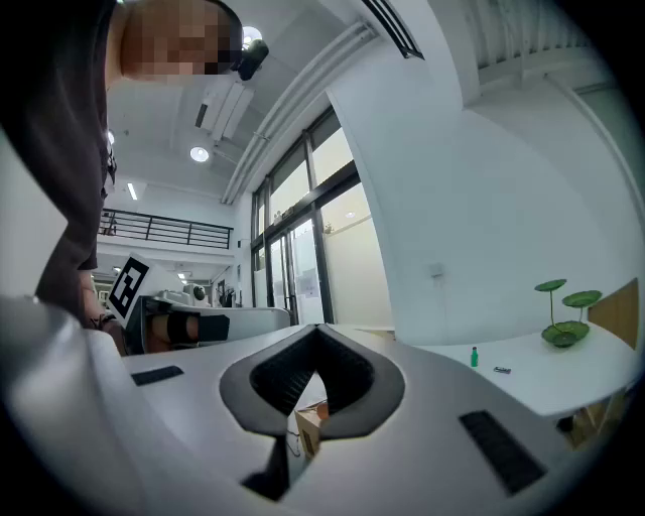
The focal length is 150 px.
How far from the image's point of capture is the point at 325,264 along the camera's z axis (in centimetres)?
214.7

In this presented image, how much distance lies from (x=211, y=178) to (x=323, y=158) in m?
4.573

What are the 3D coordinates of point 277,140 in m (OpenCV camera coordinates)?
(-0.987, -2.673, 3.113)

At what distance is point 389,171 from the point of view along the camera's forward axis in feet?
4.025

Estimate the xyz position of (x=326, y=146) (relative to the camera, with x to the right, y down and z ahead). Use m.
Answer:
(0.133, -1.950, 2.490)

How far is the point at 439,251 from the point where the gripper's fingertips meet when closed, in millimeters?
1179

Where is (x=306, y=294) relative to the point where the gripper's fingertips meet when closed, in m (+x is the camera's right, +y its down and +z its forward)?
(-0.184, 0.631, 2.259)

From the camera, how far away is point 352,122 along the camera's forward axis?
157.3cm

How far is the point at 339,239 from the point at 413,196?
1138 mm

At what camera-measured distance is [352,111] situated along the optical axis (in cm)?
158.0

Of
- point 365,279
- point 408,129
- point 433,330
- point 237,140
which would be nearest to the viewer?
point 433,330

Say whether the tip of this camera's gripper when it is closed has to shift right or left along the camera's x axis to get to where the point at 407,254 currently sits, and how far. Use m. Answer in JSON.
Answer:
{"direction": "right", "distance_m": 0.694}

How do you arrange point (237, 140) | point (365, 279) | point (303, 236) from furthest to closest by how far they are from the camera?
point (237, 140)
point (303, 236)
point (365, 279)

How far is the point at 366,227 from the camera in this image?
5.754 ft

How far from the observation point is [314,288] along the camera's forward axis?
2.244 m

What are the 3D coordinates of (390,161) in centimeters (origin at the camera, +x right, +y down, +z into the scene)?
(66.6, -83.8, 121.8)

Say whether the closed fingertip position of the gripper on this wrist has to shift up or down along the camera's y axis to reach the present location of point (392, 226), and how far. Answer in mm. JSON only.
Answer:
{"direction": "up", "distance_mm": 268}

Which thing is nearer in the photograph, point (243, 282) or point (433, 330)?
point (433, 330)

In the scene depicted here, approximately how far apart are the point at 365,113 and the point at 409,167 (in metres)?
1.041

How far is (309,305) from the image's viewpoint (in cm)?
230.1

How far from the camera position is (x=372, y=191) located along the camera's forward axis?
1329 millimetres

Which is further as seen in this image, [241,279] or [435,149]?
[241,279]

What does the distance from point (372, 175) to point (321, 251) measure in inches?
47.46

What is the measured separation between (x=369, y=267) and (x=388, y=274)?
0.527 m

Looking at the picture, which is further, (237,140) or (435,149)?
(237,140)

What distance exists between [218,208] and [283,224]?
3.717 metres

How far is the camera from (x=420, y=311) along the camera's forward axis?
0.953 m
